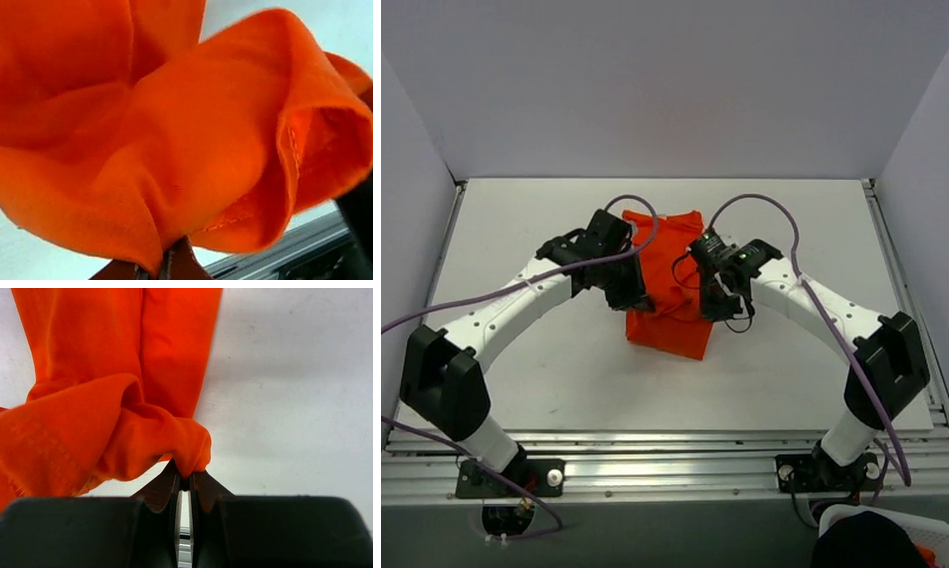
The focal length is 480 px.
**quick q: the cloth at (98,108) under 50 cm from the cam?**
Yes.

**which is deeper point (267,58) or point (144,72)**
Point (144,72).

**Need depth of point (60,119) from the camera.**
Approximately 26.2 cm.

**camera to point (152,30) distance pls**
Approximately 27.6 cm.

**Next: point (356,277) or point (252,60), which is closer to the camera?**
Point (252,60).

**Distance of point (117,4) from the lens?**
Approximately 25.8 cm.

